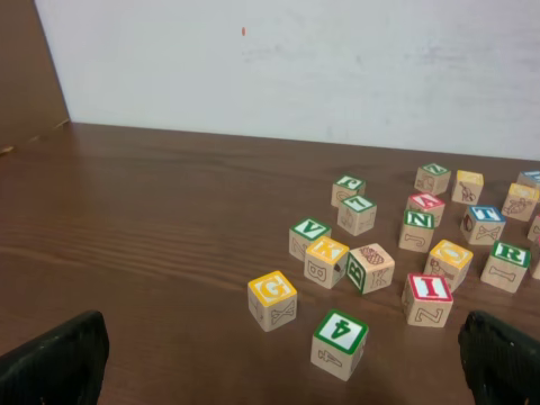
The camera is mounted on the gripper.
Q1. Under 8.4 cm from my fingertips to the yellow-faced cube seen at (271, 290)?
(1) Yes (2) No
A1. 2

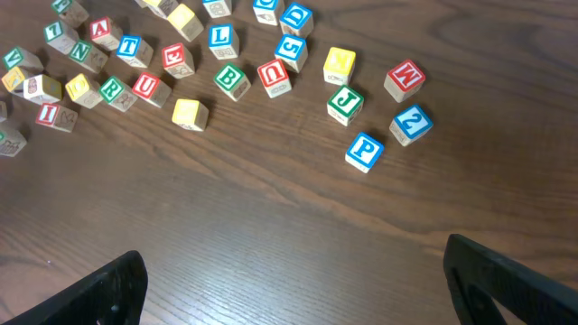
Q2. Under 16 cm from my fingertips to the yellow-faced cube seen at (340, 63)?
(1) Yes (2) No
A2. 2

